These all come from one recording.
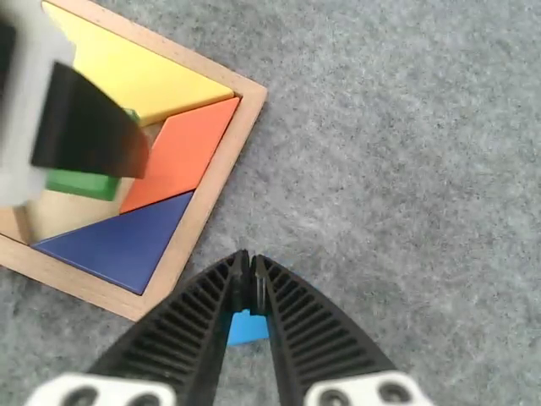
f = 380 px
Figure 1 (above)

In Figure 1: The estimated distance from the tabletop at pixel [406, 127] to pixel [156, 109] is thirteen centimetres.
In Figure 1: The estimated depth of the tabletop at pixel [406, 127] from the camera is twenty-one centimetres.
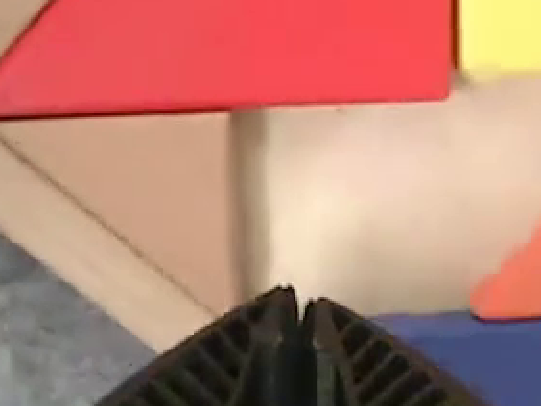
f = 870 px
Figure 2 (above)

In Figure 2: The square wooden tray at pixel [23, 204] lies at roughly fourteen centimetres from the camera.
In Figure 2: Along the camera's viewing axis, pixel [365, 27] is thirteen centimetres out.
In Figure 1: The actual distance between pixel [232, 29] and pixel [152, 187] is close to ten centimetres.
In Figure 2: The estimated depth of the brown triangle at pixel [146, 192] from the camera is fourteen centimetres.
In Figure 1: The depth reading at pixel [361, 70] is twenty-two centimetres.
